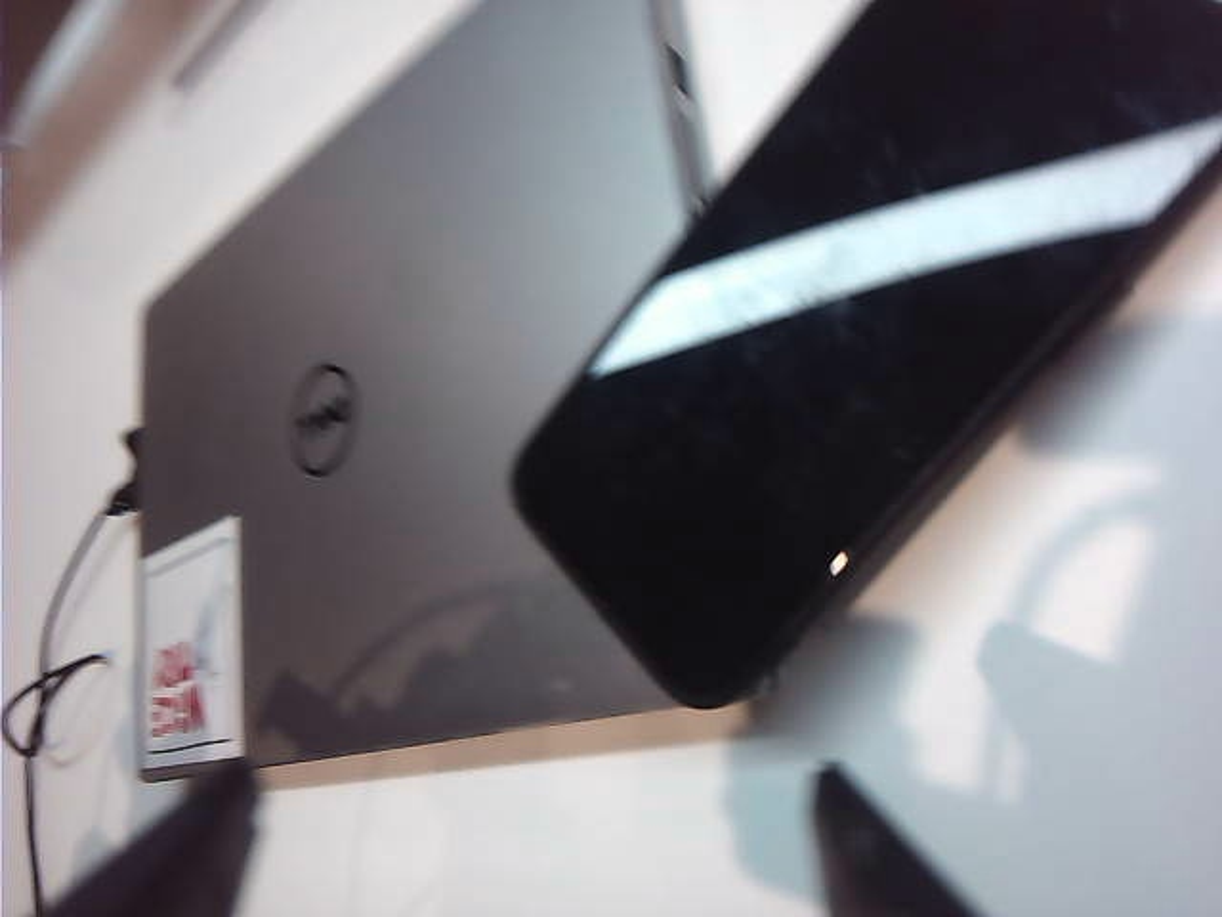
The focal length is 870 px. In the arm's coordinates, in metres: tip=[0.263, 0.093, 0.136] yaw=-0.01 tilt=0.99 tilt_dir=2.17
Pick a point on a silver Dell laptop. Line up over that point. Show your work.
Silver Dell laptop: pixel (354, 363)
Going straight down, the gripper lands at: (932, 732)
Offset right in the picture ≈ -0.188 m
Offset up in the picture ≈ 0.107 m
Picture right, in the arm's axes = (cos(yaw), sin(yaw)) = (cos(-0.01), sin(-0.01)) = (1.000, -0.010)
Picture up, in the arm's axes = (-sin(yaw), cos(yaw)) = (0.010, 1.000)
Move = offset right × picture right + offset up × picture up = -0.188 × (1.000, -0.010) + 0.107 × (0.010, 1.000) = (-0.187, 0.109) m
Target = tip + move = (0.263, 0.093) + (-0.187, 0.109) = (0.076, 0.202) m
Distance to move = √((-0.187)² + 0.109²) = 0.216 m
Already lined up (within 0.02 m)? 0.216 ≥ 0.02, so no
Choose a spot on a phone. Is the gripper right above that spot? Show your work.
Phone: pixel (982, 167)
Going straight down, the gripper lands at: (932, 732)
Offset right in the picture ≈ 0.022 m
Offset up in the picture ≈ 0.108 m
Picture right, in the arm's axes = (cos(yaw), sin(yaw)) = (cos(-0.01), sin(-0.01)) = (1.000, -0.010)
Picture up, in the arm's axes = (-sin(yaw), cos(yaw)) = (0.010, 1.000)
Move = offset right × picture right + offset up × picture up = 0.022 × (1.000, -0.010) + 0.108 × (0.010, 1.000) = (0.023, 0.108) m
Target = tip + move = (0.263, 0.093) + (0.023, 0.108) = (0.286, 0.201) m
Distance to move = √(0.023² + 0.108²) = 0.110 m
Lined up (within 0.02 m)? 0.110 ≥ 0.02, so no
